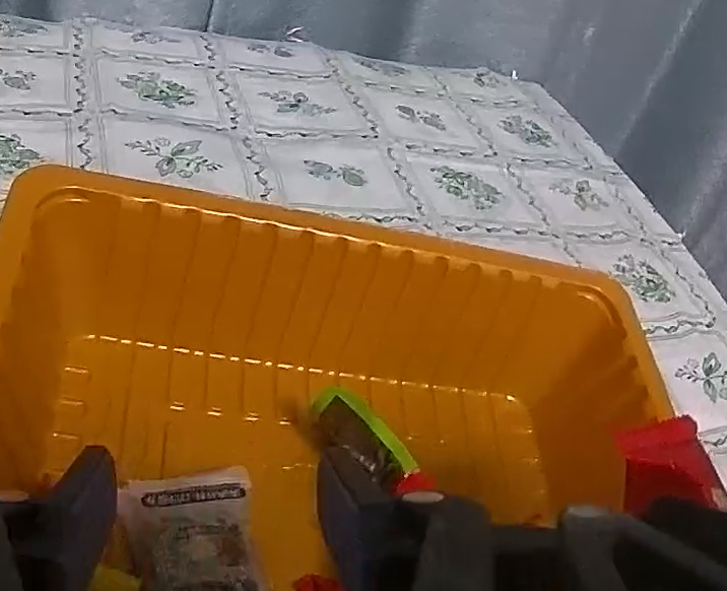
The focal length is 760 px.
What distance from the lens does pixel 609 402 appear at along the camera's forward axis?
320 millimetres

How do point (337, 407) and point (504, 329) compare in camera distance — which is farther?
point (504, 329)

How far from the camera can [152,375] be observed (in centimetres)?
30.1

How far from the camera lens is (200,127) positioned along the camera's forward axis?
0.450 meters

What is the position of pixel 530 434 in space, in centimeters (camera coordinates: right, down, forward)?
(8.1, 6.5, 35.2)

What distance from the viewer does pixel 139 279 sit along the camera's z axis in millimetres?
292

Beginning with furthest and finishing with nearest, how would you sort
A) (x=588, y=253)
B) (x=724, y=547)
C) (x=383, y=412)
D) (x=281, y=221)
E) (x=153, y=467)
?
(x=588, y=253) → (x=383, y=412) → (x=281, y=221) → (x=153, y=467) → (x=724, y=547)

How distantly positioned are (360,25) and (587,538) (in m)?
0.644

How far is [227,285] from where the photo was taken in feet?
0.985

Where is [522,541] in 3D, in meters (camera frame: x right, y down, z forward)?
(0.022, 0.033, 0.097)

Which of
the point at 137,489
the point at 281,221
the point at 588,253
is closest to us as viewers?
the point at 137,489

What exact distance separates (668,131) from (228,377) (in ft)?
2.495

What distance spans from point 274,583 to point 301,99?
0.362 m

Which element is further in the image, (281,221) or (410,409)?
(410,409)

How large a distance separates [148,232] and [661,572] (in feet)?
0.776

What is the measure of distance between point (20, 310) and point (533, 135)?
0.469 metres

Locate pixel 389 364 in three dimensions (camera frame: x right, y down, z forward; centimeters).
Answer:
(1.2, 3.0, 34.0)

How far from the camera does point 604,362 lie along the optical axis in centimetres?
33.0

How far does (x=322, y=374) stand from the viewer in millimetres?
334

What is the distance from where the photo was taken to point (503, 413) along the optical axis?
35.5 centimetres

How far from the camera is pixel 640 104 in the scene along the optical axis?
87.9 cm

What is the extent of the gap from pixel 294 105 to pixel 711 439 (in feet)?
1.142

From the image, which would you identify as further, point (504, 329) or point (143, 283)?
point (504, 329)
